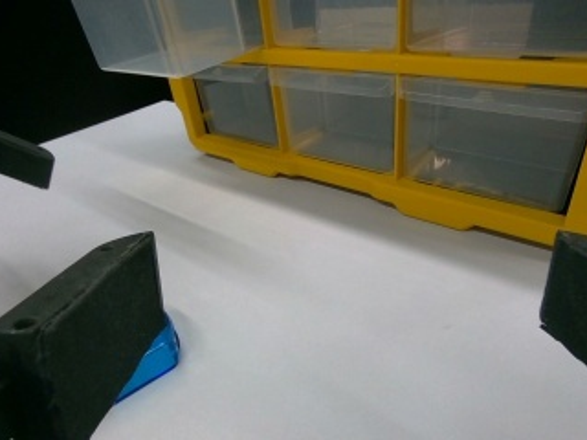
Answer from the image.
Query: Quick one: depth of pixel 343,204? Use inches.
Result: 13.3
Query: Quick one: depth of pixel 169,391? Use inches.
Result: 8.1
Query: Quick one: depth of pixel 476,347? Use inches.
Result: 7.9
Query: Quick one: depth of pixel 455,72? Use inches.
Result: 9.5
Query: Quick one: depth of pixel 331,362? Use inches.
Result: 8.2
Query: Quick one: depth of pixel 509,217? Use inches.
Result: 10.1
